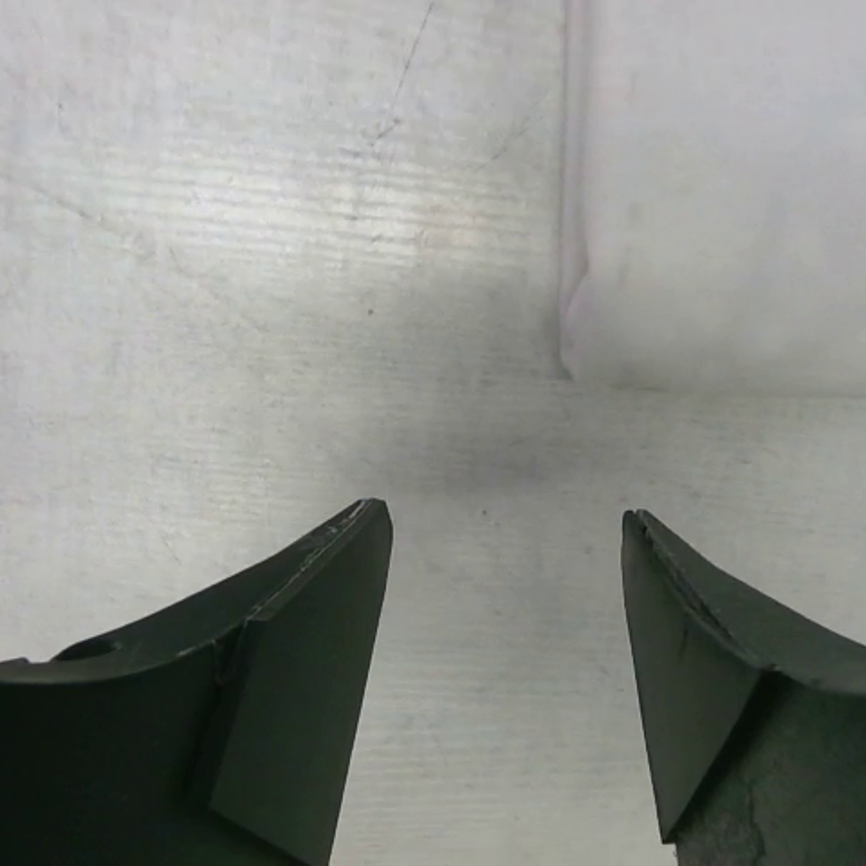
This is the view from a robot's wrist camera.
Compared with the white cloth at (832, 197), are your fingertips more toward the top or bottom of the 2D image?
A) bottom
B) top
A) bottom
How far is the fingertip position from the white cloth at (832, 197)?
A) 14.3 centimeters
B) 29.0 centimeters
A) 14.3 centimeters
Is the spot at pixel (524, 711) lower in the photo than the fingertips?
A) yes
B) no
A) yes
